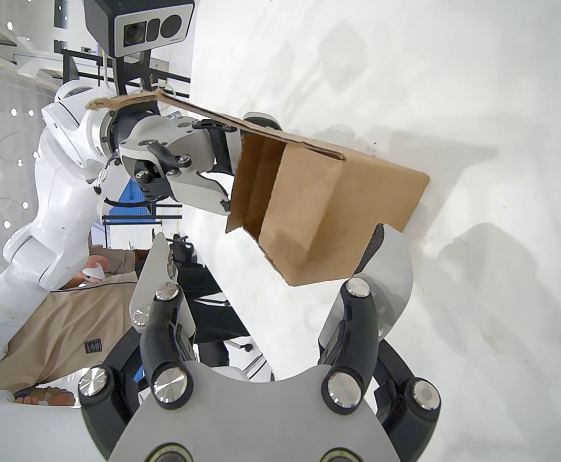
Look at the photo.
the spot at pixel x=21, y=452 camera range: 23.3 cm.
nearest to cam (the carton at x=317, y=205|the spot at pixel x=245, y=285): The carton at x=317, y=205.
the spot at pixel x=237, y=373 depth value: 45.3 cm.
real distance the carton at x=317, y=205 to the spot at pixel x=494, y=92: 11.7 cm.
